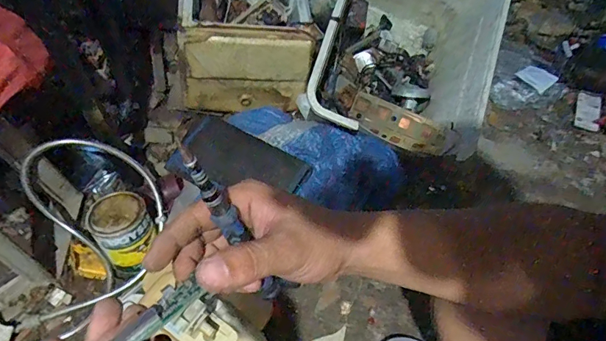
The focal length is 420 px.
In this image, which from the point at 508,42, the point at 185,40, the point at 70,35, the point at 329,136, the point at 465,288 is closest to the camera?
the point at 465,288

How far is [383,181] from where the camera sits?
0.824 metres

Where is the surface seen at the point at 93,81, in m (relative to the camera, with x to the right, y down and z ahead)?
(-0.505, -0.213, 1.009)

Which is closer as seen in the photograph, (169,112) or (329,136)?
(329,136)

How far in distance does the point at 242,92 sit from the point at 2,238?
0.567 meters

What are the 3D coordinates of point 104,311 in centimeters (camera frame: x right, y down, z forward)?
(-11.4, 8.1, 24.2)

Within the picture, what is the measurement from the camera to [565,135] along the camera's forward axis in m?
1.172

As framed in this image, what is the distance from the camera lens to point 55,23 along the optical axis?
970 millimetres

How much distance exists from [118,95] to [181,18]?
0.919 feet

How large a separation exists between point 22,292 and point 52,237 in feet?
0.379

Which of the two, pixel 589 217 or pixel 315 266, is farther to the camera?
pixel 589 217

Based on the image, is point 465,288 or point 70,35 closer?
point 465,288

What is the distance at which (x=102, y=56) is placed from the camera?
1.039 m

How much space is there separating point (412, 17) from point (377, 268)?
895mm

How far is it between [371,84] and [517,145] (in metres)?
0.444

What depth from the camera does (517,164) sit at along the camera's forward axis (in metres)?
1.068

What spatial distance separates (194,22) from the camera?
0.890 meters

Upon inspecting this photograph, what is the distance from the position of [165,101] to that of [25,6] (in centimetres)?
35.3

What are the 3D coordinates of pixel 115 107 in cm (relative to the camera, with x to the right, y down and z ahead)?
(-45.7, -15.3, 102.0)

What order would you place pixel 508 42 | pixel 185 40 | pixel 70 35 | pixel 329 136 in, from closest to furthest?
pixel 329 136 → pixel 185 40 → pixel 70 35 → pixel 508 42

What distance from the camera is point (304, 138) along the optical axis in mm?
775

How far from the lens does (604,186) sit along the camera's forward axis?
1069mm

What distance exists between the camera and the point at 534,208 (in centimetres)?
99.2
